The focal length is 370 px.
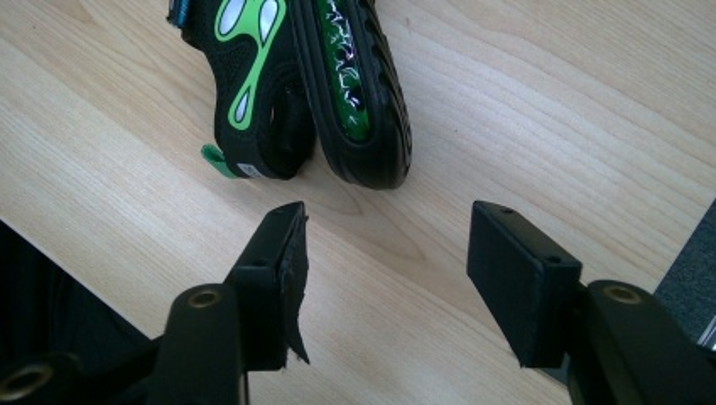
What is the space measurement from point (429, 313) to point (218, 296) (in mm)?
140

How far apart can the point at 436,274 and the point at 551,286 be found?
0.12 m

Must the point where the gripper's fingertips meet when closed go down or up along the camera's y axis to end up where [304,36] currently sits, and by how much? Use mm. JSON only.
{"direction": "up", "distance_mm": 67}

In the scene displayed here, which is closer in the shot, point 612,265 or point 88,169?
point 612,265

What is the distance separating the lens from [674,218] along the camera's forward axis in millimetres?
184

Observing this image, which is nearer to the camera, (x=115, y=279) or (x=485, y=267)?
(x=485, y=267)

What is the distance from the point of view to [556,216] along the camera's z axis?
18.8 cm

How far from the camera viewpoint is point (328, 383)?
0.615 ft

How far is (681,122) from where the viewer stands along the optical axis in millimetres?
188

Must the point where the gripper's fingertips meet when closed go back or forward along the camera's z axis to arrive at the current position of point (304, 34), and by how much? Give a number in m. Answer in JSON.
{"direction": "forward", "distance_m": 0.022}

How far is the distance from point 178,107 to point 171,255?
83 millimetres

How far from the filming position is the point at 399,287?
0.622 ft

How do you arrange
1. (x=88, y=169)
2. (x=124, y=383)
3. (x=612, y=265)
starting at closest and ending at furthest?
1. (x=124, y=383)
2. (x=612, y=265)
3. (x=88, y=169)

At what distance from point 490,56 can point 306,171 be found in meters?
0.12

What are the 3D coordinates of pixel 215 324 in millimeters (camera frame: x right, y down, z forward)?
(-24, 21, 62)

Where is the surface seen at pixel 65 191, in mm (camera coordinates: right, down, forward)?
(-166, -6, 207)

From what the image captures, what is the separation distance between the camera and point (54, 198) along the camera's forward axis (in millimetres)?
207

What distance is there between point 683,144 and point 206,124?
252 millimetres

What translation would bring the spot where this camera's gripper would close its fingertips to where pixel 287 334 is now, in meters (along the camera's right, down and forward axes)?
(-0.023, 0.021, -0.036)

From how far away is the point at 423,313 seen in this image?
0.19 meters

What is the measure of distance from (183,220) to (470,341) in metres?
0.17

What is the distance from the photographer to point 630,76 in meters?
0.19

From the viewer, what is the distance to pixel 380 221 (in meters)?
0.19

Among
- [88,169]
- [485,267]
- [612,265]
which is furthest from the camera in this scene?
[88,169]

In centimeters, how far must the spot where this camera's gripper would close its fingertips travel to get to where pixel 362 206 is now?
8.3

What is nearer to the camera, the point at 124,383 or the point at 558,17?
the point at 124,383

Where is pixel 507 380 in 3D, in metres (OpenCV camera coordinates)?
(0.075, 0.089, 0.182)
